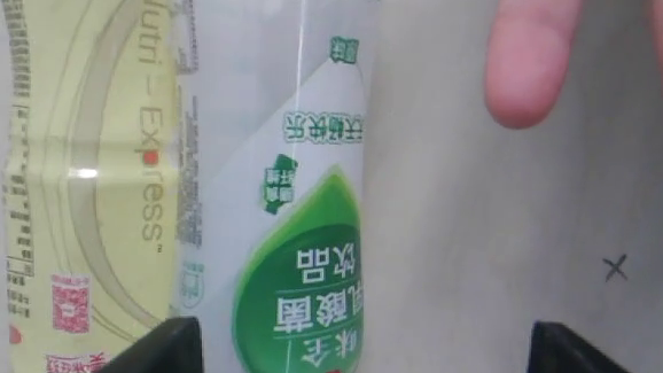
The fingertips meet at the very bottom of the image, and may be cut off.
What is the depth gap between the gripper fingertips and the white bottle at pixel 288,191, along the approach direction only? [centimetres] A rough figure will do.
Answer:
5 cm.
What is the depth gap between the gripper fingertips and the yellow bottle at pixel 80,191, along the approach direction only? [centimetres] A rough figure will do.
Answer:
7 cm.
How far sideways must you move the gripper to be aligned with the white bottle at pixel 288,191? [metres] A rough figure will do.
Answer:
Left by 0.02 m.
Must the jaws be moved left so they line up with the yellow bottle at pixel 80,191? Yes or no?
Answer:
Yes.
